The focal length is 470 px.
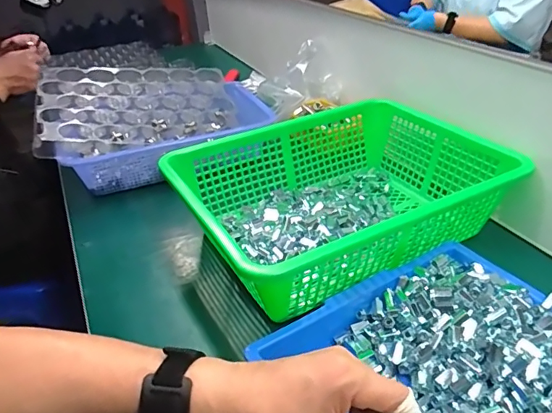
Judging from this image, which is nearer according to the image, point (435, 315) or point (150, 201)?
point (435, 315)

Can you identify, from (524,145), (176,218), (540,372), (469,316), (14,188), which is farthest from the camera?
(14,188)

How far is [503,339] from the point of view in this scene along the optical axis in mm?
438

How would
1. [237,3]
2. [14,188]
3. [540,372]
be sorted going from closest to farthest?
1. [540,372]
2. [14,188]
3. [237,3]

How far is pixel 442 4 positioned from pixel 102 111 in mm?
1326

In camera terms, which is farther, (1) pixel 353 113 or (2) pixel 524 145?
(1) pixel 353 113

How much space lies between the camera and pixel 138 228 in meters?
0.71

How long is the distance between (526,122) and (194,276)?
470 millimetres

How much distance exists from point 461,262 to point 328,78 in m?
0.50

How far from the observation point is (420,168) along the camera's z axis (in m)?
0.73

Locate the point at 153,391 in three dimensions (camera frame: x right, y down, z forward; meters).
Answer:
(-0.085, 0.128, 0.328)

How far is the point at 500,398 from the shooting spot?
0.41 meters

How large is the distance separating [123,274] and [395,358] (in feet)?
1.19

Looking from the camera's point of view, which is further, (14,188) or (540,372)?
(14,188)

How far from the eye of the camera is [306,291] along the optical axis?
1.666 ft

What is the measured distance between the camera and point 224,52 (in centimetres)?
164.8

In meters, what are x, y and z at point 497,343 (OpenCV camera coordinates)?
(0.205, 0.126, 0.438)

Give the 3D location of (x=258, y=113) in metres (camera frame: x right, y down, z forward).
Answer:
(-0.034, -0.179, 0.911)

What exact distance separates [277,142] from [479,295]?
0.36 m

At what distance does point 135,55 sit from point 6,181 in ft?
2.07

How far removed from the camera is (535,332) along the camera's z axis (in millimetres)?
438

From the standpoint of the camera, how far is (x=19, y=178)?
99.3 centimetres

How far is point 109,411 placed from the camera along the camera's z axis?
33.6 centimetres
